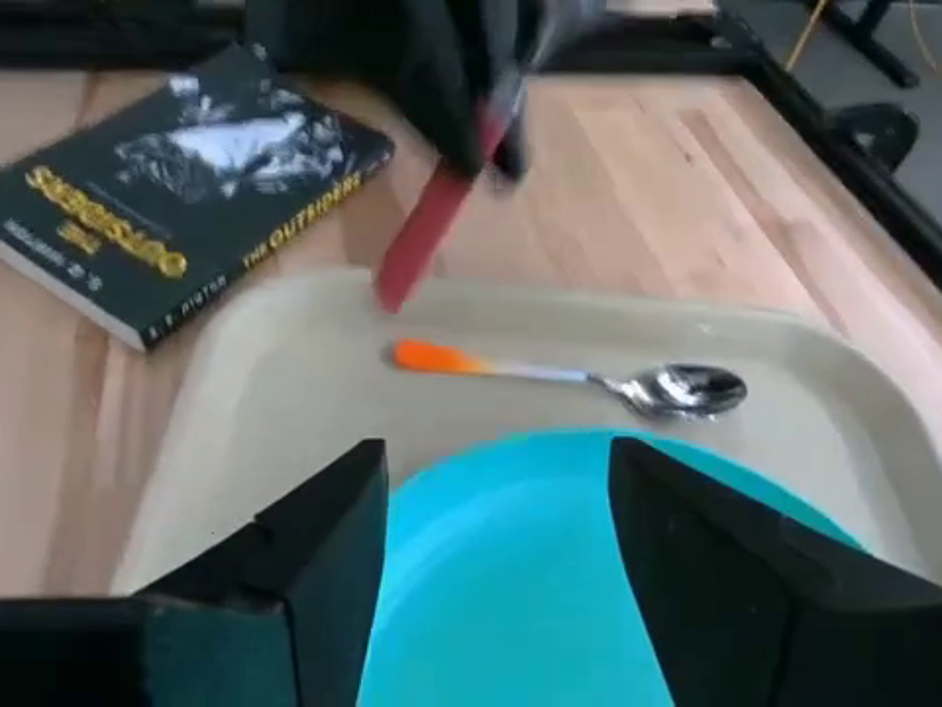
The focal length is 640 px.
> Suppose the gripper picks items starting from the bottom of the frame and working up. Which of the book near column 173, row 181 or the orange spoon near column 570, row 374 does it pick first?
The orange spoon.
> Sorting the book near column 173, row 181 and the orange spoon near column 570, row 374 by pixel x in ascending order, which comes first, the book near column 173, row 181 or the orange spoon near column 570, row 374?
The book.
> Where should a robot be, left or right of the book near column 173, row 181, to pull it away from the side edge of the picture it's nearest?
Right.
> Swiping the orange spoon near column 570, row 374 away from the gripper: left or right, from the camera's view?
Right.
